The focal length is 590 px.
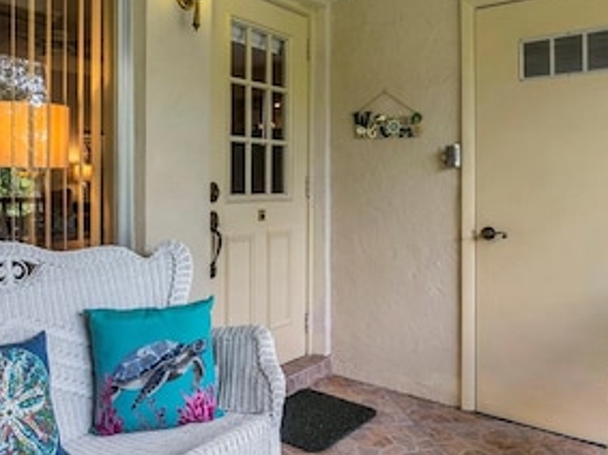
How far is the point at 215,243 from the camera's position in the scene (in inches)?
116

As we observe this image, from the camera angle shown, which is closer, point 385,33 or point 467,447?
point 467,447

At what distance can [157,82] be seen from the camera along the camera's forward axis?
7.89ft

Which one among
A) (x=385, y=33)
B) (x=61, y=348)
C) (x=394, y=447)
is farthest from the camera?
(x=385, y=33)

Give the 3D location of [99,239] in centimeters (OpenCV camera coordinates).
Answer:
(-88, 5, 242)

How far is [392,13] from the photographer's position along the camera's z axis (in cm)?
332

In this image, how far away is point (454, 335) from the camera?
324cm

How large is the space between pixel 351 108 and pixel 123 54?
149 cm

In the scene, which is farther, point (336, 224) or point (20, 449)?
point (336, 224)

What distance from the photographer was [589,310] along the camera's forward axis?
291 centimetres

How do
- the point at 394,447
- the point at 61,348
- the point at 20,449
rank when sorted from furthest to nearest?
the point at 394,447
the point at 61,348
the point at 20,449

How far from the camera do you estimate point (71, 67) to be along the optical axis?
2260 mm

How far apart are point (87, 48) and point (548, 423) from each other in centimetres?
272

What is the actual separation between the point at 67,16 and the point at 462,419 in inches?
104

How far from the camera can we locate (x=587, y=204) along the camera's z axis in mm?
2884

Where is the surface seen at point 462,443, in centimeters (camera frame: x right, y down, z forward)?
(68, 96, 283)

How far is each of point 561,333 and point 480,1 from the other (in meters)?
1.66

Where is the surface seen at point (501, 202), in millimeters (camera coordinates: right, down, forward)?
(942, -130, 3078)

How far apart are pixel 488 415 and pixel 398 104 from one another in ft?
5.51

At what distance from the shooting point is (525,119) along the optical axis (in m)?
3.00

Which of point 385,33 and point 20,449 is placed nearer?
point 20,449

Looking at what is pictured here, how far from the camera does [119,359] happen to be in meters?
1.80

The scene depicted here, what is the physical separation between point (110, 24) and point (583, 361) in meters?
2.60
